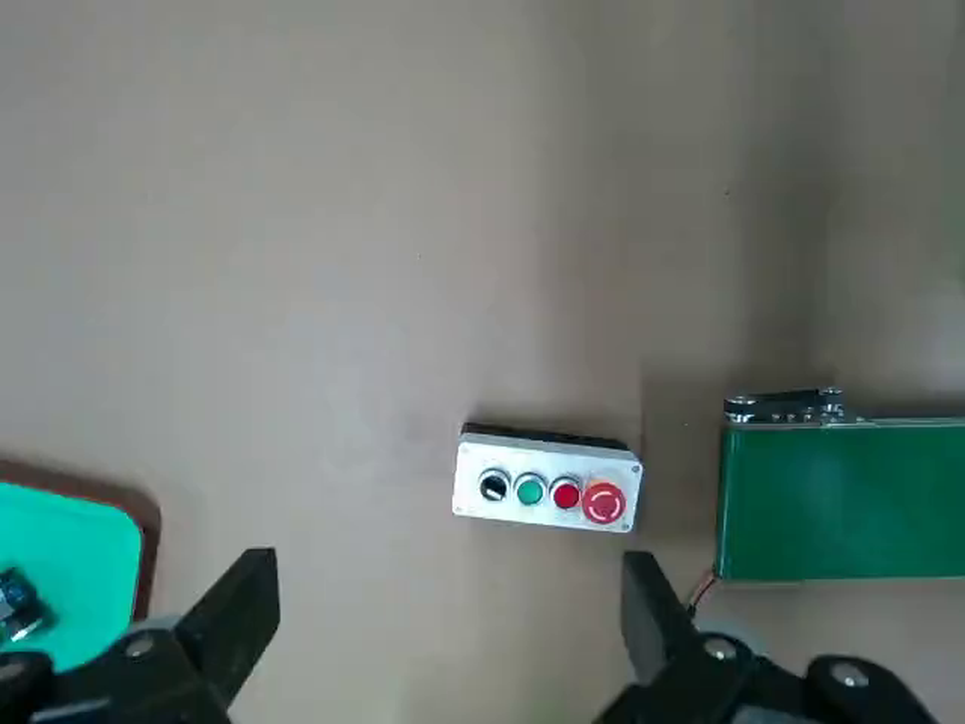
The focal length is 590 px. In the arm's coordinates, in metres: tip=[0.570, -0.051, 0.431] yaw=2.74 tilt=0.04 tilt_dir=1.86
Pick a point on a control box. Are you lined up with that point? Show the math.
Control box: pixel (546, 483)
Spot straight below the gripper: (473, 353)
Gap right in the image ≈ 0.067 m
Gap up in the image ≈ -0.111 m
Image right, in the arm's axes = (cos(yaw), sin(yaw)) = (cos(2.74), sin(2.74)) = (-0.920, 0.391)
Image up, in the arm's axes = (-sin(yaw), cos(yaw)) = (-0.391, -0.920)
Move = gap right · image right + gap up · image up = 0.067 · (-0.920, 0.391) + (-0.111) · (-0.391, -0.920) = (-0.018, 0.128) m
Target = tip + move = (0.570, -0.051) + (-0.018, 0.128) = (0.552, 0.077) m
Distance to move = √((-0.018)² + 0.128²) = 0.129 m
Lined up (within 0.02 m)? 0.129 ≥ 0.02, so no
